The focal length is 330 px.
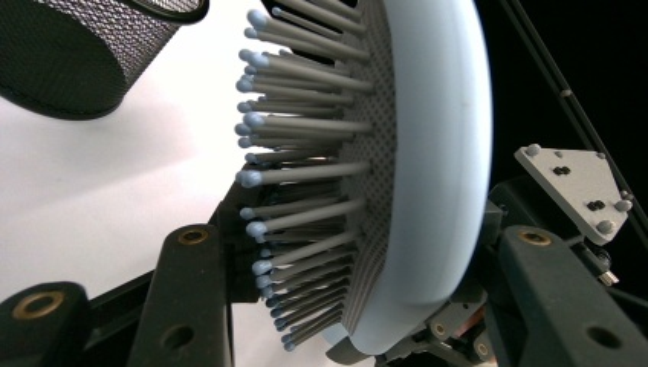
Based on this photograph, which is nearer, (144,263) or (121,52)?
(121,52)

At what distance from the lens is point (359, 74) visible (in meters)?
0.08

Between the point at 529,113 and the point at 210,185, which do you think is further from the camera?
the point at 529,113

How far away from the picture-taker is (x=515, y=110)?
109.8cm

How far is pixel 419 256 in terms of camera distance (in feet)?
0.20

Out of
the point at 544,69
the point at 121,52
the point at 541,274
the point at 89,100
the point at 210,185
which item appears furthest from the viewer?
the point at 544,69

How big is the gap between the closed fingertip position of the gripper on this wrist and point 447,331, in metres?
0.09

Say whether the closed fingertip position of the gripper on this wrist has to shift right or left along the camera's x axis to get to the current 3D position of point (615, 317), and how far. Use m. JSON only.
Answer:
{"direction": "right", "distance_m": 0.038}

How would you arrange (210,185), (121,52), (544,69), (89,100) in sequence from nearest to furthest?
1. (121,52)
2. (89,100)
3. (210,185)
4. (544,69)

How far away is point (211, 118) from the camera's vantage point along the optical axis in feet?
0.98

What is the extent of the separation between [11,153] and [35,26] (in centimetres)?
6.4

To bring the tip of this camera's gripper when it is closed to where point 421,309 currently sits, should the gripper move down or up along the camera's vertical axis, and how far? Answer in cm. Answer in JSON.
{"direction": "down", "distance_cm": 2.4}

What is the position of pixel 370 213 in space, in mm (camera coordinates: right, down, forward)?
(11, 7, 76)

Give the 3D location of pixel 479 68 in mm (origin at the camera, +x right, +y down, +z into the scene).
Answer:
(25, -19, 54)

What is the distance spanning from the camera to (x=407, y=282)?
0.215ft

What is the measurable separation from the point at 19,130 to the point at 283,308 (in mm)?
183

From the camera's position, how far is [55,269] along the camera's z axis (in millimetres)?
159

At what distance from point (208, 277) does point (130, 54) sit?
0.528ft

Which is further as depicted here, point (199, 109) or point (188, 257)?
point (199, 109)

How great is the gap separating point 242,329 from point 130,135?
6.01 inches

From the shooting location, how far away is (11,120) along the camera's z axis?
0.568ft

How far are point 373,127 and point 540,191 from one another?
146mm

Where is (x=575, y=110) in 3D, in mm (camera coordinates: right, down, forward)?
(780, -226, 1021)

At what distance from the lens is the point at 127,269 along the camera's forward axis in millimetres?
185

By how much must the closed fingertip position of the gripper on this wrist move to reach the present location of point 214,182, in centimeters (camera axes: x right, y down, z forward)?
(-9.7, -0.3, 15.4)

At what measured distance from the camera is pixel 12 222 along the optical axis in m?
0.15

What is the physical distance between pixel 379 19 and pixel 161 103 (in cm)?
23.8
